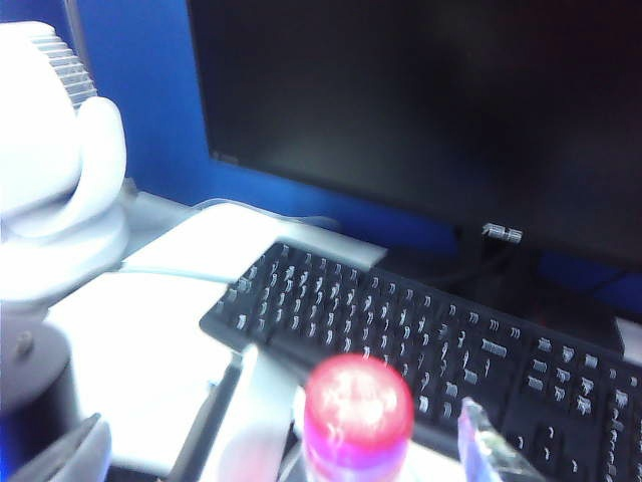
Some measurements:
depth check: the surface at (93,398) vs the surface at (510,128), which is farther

surface at (93,398)

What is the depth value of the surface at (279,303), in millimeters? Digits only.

467

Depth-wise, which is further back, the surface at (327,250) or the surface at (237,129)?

surface at (327,250)

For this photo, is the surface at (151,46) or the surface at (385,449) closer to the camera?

surface at (385,449)

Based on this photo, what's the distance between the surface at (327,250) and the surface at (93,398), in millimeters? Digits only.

309

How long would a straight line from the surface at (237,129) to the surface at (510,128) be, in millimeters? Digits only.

260

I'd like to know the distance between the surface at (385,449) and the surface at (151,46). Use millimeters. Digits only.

687

